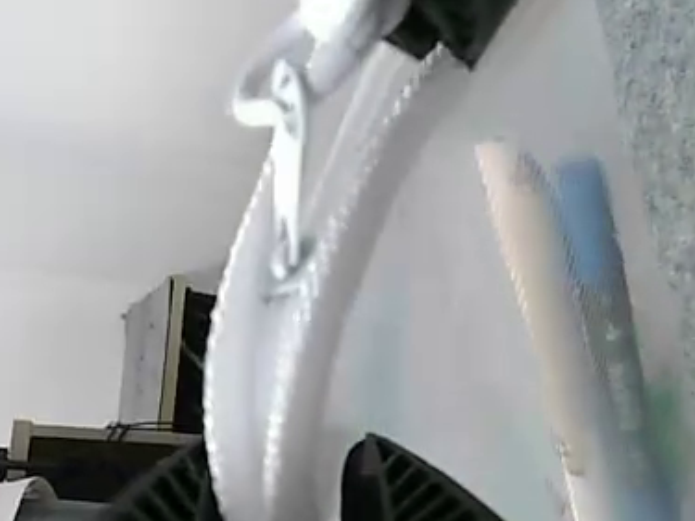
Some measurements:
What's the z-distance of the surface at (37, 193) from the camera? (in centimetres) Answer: 151.9 cm
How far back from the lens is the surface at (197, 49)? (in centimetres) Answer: 131.7 cm
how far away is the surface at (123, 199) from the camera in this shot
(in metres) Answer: 1.554 m
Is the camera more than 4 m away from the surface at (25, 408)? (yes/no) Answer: No
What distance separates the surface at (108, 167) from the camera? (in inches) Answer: 58.9 in
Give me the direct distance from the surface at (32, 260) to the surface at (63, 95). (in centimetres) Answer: 40.1 cm
